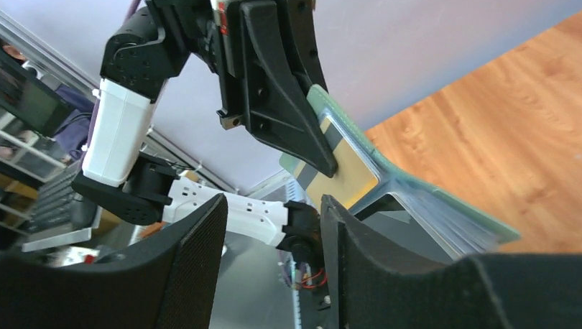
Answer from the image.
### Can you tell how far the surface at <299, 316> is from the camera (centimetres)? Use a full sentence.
From the lens, the surface at <299, 316> is about 57.6 centimetres away.

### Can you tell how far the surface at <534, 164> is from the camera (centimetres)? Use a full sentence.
From the lens, the surface at <534, 164> is about 47.8 centimetres away.

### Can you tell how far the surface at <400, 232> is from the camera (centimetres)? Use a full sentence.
From the lens, the surface at <400, 232> is about 54.9 centimetres away.

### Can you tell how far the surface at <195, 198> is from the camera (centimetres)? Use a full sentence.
From the lens, the surface at <195, 198> is about 48.2 centimetres away.

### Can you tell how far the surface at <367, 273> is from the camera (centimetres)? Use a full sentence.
From the lens, the surface at <367, 273> is about 6.6 centimetres away.

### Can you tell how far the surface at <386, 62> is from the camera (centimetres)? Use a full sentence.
From the lens, the surface at <386, 62> is about 67.7 centimetres away.

